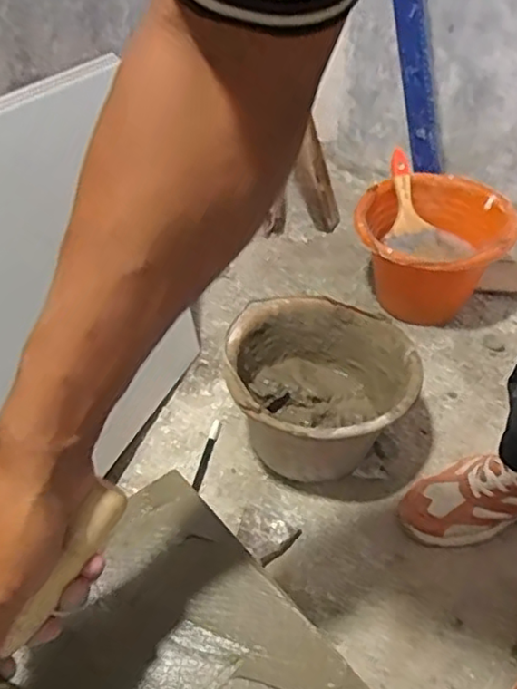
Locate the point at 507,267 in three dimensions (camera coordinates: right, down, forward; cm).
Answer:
(48.2, -14.3, 120.5)

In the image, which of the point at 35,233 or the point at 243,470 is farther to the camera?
the point at 243,470

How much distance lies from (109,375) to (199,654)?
25.4cm

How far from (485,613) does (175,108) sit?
67.2cm

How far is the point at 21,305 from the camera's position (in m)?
0.62

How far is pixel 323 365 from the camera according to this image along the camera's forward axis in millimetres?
921

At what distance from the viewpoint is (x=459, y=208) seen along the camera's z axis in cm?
110.6

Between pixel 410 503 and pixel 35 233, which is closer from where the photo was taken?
pixel 35 233

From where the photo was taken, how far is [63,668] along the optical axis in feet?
1.50

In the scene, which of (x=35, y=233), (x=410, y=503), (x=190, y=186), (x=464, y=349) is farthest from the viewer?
(x=464, y=349)

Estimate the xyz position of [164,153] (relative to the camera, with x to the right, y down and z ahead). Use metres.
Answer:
(-0.044, -0.088, 0.325)

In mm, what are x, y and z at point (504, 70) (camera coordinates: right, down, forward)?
(459, -496, 1216)

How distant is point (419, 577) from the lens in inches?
29.38

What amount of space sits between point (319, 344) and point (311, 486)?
0.680ft

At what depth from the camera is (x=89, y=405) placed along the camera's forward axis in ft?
1.15

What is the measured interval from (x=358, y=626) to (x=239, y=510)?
217 mm

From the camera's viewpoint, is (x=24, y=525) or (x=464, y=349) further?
(x=464, y=349)

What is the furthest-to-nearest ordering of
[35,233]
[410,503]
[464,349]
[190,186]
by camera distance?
[464,349] > [410,503] > [35,233] > [190,186]

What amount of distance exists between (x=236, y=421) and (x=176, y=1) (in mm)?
659

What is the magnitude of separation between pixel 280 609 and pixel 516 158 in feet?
3.76

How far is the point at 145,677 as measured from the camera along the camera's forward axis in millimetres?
453

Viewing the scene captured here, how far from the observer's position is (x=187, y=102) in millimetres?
321

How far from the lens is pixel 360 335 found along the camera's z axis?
90.5cm
